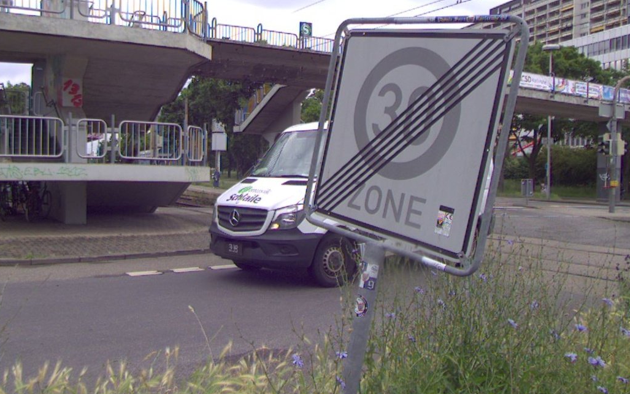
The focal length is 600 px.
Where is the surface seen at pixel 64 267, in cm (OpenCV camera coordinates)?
(-372, 101, 860)

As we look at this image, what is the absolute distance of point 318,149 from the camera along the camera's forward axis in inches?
109

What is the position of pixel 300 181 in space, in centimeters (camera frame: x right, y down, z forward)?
(-7, -7, 279)

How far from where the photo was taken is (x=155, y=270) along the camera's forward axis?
867 centimetres

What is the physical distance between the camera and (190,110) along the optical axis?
56.8 meters

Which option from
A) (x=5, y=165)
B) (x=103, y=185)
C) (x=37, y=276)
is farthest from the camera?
(x=103, y=185)

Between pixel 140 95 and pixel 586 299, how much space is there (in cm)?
1282

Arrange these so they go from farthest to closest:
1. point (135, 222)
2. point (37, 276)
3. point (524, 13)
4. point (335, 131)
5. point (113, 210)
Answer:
point (113, 210)
point (135, 222)
point (37, 276)
point (335, 131)
point (524, 13)

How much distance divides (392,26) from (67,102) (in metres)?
13.7

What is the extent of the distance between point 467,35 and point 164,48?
12175 mm

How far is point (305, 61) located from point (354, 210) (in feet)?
76.4

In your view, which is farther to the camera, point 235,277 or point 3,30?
point 3,30

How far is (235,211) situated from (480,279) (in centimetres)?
349

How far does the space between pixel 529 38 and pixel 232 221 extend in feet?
21.8

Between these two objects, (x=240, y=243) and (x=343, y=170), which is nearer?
(x=343, y=170)

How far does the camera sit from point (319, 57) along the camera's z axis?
83.6ft

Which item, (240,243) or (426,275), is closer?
(240,243)

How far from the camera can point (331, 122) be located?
2.72 metres

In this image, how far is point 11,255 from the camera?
9.26 m

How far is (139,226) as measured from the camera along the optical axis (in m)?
13.4

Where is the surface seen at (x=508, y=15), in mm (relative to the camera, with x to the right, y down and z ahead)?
(672, -613, 2199)

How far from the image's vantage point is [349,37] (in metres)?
2.68

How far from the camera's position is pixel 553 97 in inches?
1374
